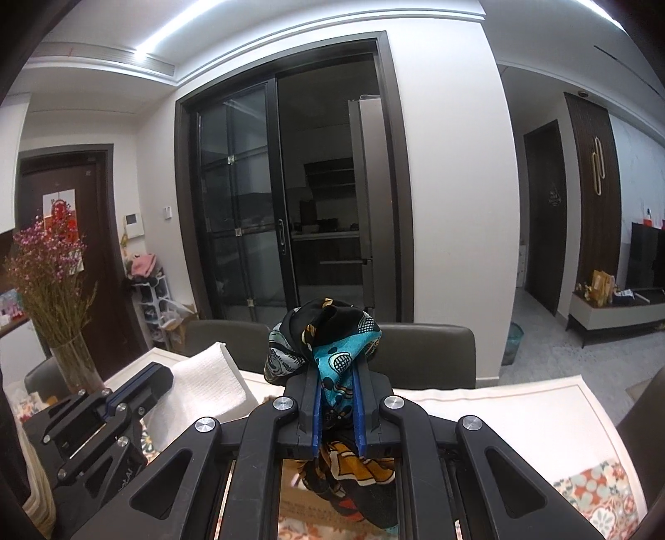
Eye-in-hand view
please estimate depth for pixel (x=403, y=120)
3.5 feet
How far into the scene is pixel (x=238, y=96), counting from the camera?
4.3 feet
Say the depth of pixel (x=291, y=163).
11.0 feet
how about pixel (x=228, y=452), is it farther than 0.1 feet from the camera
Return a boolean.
true
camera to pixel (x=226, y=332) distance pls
2.5 feet
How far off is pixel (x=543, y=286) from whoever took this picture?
7.8 feet
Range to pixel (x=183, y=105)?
4.3 feet
